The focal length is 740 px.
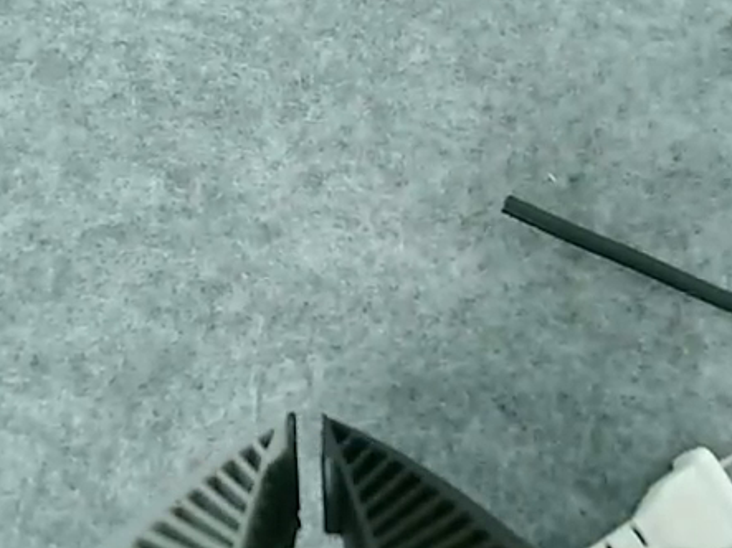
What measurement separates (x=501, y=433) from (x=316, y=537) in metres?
0.051

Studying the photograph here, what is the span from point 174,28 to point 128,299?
0.080 metres

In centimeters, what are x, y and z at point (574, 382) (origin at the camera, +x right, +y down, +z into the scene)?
(5.2, 2.7, 18.5)

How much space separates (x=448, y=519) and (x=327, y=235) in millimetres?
112

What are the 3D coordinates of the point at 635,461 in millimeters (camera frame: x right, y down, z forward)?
(65, 46, 179)

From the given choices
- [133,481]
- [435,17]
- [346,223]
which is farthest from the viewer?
[435,17]

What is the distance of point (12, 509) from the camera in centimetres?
17.1

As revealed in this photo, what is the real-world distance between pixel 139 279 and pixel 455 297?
0.080 meters

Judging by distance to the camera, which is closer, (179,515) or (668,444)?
(179,515)

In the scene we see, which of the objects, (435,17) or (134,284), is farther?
(435,17)

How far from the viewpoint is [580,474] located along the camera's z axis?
17.7 cm

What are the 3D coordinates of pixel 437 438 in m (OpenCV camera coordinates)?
(0.017, 0.040, 0.179)

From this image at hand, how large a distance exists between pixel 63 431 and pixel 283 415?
0.170ft

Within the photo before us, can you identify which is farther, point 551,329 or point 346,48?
point 346,48

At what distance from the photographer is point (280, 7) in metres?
0.219

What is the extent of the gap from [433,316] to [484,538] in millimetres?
102

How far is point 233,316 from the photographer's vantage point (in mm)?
188

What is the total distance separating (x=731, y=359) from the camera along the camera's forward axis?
18.8 cm

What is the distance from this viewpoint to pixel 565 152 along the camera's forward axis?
0.677ft

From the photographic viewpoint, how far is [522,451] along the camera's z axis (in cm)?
17.9

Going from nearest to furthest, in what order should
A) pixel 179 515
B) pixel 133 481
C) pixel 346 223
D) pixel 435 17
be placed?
pixel 179 515, pixel 133 481, pixel 346 223, pixel 435 17

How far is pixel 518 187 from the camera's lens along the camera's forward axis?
0.203 meters

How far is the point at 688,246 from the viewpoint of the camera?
0.651 ft
